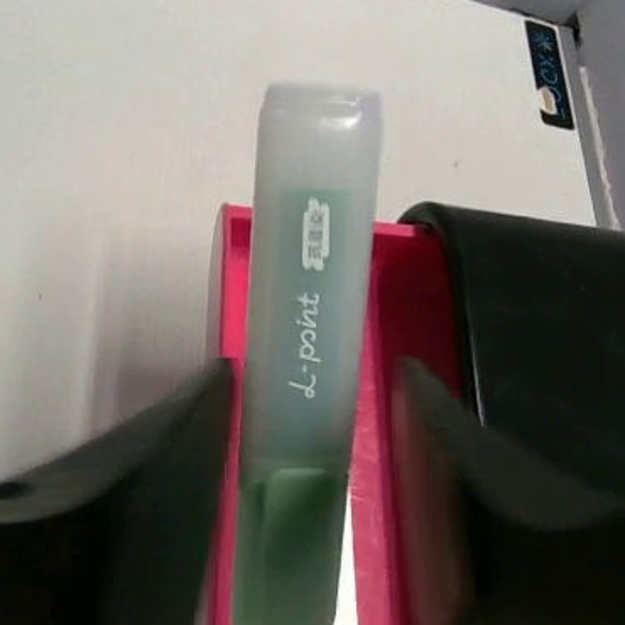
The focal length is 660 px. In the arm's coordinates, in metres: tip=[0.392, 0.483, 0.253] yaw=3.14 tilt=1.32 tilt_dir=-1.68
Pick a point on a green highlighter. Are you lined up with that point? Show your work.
Green highlighter: pixel (306, 392)
Where the gripper would land if it went straight down: (315, 374)
Error right in the picture ≈ -0.010 m
Error up in the picture ≈ -0.010 m
Picture right, in the arm's axes = (cos(yaw), sin(yaw)) = (cos(3.14), sin(3.14)) = (-1.000, 0.002)
Picture up, in the arm's axes = (-sin(yaw), cos(yaw)) = (-0.002, -1.000)
Move = error right × picture right + error up × picture up = -0.010 × (-1.000, 0.002) + (-0.010) × (-0.002, -1.000) = (0.010, 0.010) m
Goal = tip + move = (0.392, 0.483) + (0.010, 0.010) = (0.402, 0.493) m
Distance to move = √(0.010² + 0.010²) = 0.014 m
Lined up (within 0.02 m)? 0.014 < 0.02, so yes
